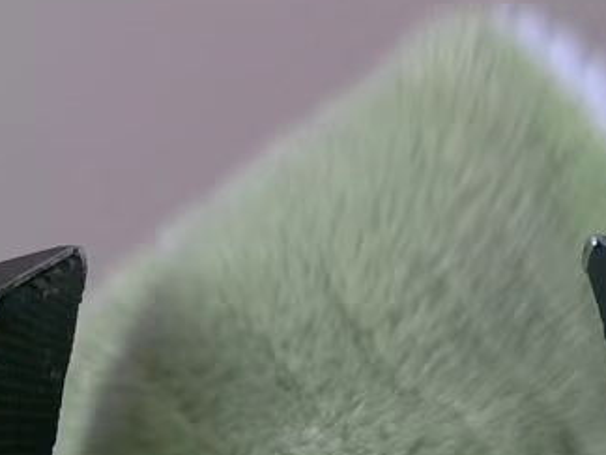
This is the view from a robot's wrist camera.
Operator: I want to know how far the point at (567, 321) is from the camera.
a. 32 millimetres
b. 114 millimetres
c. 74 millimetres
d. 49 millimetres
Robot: b.
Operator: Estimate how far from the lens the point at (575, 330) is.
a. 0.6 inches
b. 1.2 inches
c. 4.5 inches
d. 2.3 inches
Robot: c.
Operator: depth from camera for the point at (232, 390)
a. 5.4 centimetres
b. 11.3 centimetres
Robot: b.
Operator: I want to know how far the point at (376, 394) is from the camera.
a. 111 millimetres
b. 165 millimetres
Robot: a.
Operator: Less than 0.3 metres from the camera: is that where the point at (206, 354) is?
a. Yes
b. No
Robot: a.
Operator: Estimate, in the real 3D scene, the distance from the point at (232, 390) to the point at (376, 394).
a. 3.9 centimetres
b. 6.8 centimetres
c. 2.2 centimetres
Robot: c.
